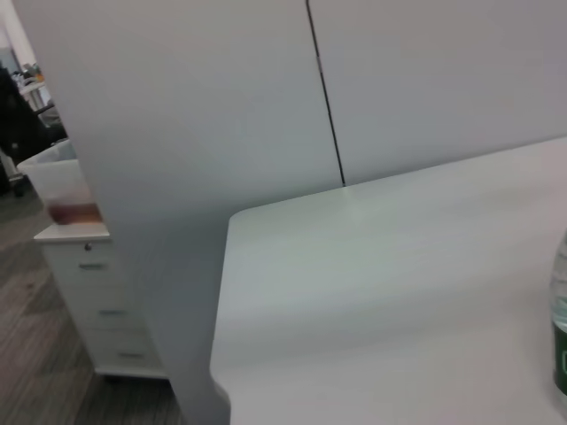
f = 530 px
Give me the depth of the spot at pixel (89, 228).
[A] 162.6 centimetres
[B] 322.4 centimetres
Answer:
A
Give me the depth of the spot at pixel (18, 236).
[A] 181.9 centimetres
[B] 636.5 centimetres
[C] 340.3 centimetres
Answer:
C
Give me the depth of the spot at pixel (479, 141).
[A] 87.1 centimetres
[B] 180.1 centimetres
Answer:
A
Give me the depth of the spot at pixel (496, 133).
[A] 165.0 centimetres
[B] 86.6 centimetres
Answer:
B
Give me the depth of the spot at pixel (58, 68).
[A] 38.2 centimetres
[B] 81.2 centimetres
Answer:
B
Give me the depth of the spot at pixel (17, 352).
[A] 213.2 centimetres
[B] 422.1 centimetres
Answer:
A
